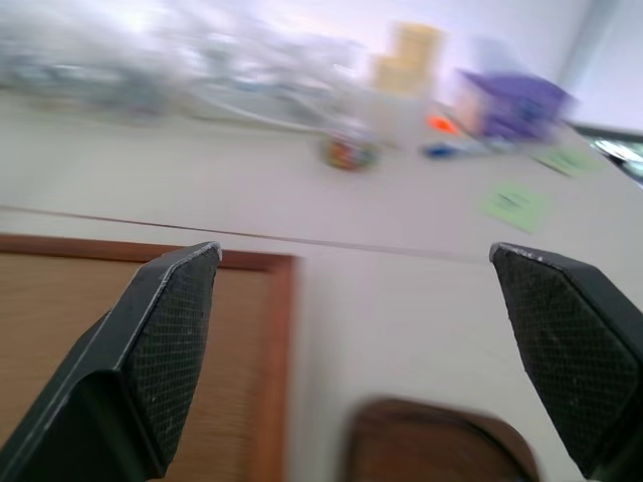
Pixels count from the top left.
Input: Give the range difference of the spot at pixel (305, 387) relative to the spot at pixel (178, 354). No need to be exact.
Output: 14 cm.
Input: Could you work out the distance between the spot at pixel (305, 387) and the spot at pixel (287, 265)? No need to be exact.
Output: 9 cm.
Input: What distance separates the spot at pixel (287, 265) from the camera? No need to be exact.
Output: 28 cm.
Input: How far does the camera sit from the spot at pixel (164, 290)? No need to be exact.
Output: 7 cm.
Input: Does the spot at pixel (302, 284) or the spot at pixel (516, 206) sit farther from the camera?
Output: The spot at pixel (516, 206).
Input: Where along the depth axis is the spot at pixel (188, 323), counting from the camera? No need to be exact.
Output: 8 cm.
